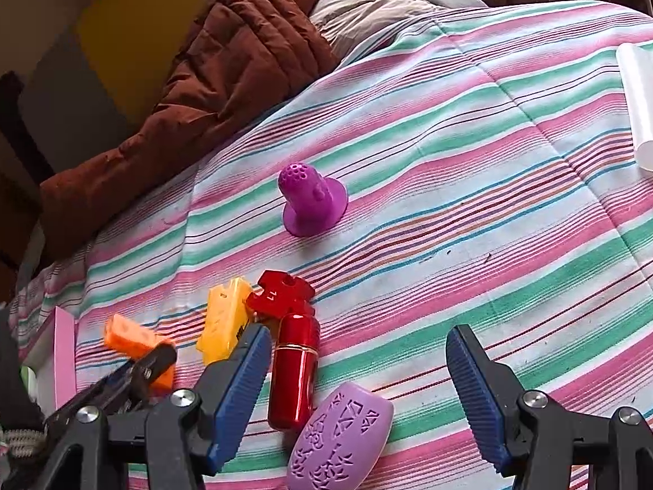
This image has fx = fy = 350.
Would it be wrong to deny that the red cylinder located at (296, 368) is to the left of the orange block located at (130, 340), from the camera's perspective? no
A box must be placed so both the orange block located at (130, 340) and the red cylinder located at (296, 368) are to its left in the image. Which one should it sit just beside, the orange block located at (130, 340) or the red cylinder located at (296, 368)? the red cylinder
